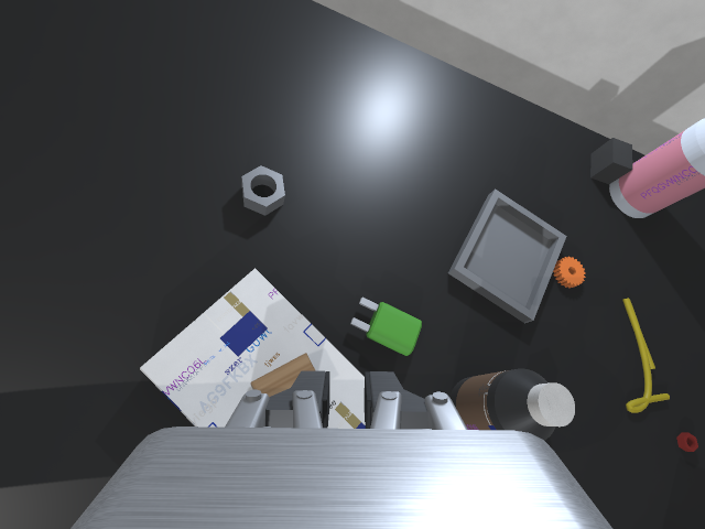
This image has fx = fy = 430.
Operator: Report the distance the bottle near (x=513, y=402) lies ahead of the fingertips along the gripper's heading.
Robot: 0.158 metres
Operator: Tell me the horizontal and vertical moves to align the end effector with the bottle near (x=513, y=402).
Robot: 0.124 metres to the right, 0.092 metres down
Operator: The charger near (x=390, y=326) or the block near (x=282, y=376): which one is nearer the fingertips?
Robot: the block
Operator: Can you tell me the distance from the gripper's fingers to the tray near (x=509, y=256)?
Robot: 0.373 metres
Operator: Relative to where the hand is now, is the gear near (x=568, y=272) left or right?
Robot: right
